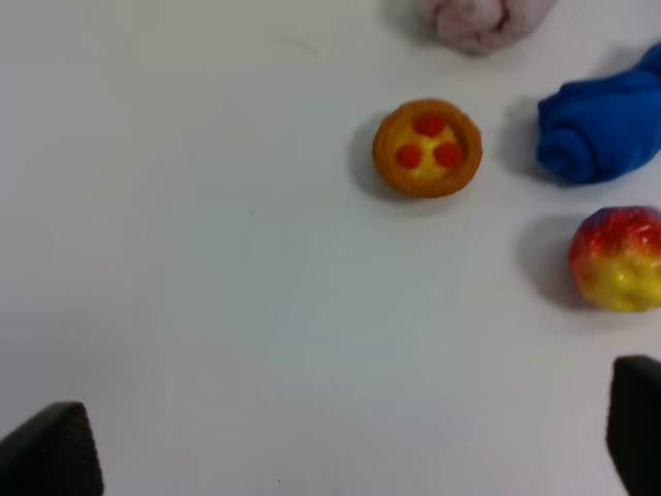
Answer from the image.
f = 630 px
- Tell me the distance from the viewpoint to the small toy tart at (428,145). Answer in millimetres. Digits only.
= 417
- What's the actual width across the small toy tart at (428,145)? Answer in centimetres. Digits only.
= 7.1
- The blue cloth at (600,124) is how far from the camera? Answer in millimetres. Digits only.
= 388
